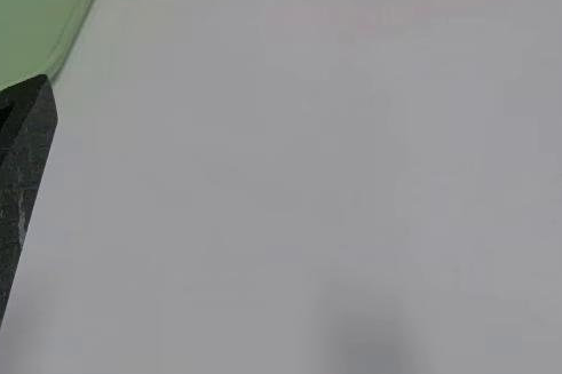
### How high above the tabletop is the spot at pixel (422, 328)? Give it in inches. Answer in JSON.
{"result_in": 0.0}

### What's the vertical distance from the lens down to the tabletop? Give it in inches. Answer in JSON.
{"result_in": 7.2}

